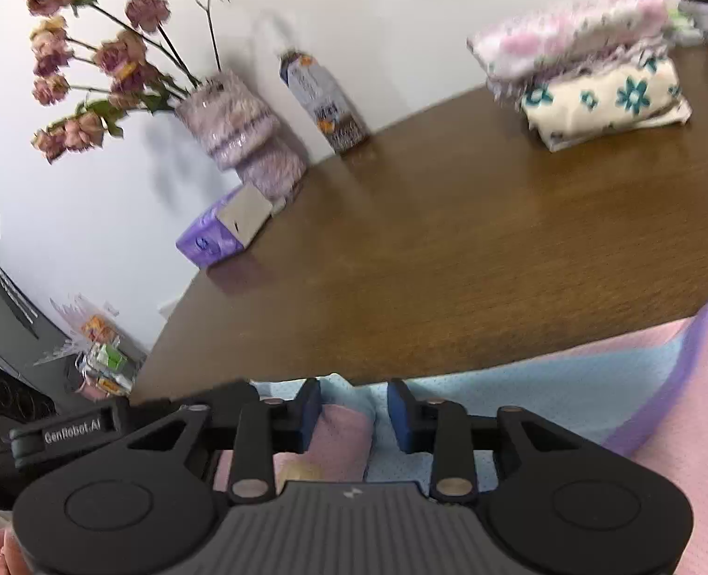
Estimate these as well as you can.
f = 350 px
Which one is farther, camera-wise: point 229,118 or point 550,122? Point 229,118.
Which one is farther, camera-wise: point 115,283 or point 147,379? Point 115,283.
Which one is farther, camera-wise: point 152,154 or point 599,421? Point 152,154.
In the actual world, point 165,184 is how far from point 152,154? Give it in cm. Approximately 8.6 centimeters.
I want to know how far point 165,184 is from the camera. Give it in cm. Approximately 74.5 centimeters.
